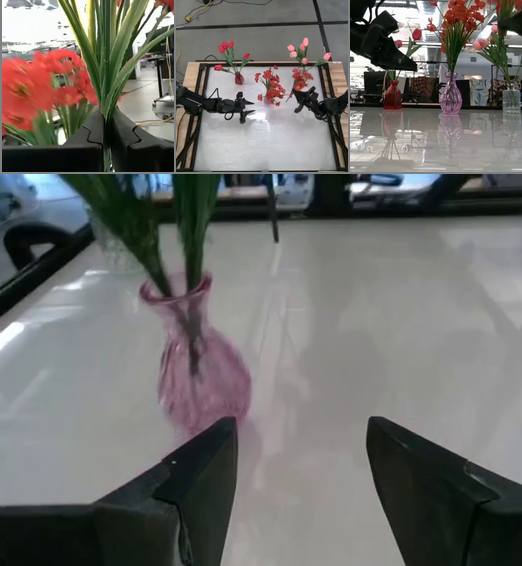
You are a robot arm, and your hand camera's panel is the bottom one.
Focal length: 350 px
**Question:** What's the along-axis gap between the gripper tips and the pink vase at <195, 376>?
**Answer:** 0.097 metres.

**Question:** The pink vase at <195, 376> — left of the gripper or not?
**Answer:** Yes.

